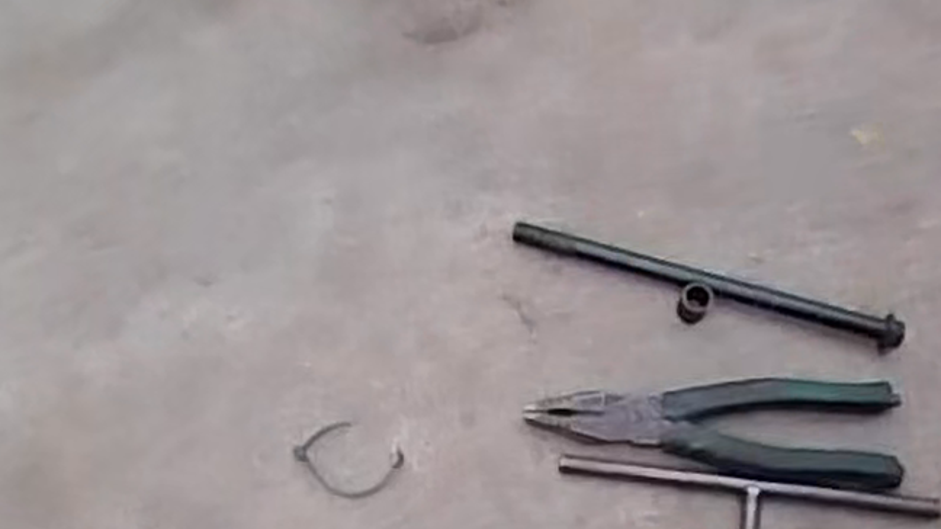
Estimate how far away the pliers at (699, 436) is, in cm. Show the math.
Edge pixels: (540, 400), (879, 414)
True size parallel to the image plane ≈ 17.5 cm
Size in pixels = √((879 - 540)² + (414 - 400)²) = 339 px
Focal length ≈ 1120 px
Distance = focal length × true size / size in pixels = 1120 × 17.5 / 339 = 57.8 cm
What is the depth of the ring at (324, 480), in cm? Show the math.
Edge pixels: (299, 442), (389, 486)
True size parallel to the image plane ≈ 5.1 cm
Size in pixels = √((389 - 299)² + (486 - 442)²) = 100 px
Distance = focal length × true size / size in pixels = 1120 × 5.1 / 100 = 57.1 cm
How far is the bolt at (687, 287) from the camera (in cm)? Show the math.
Edge pixels: (514, 242), (904, 341)
True size parallel to the image plane ≈ 21.6 cm
Size in pixels = √((904 - 514)² + (341 - 242)²) = 402 px
Distance = focal length × true size / size in pixels = 1120 × 21.6 / 402 = 60.2 cm
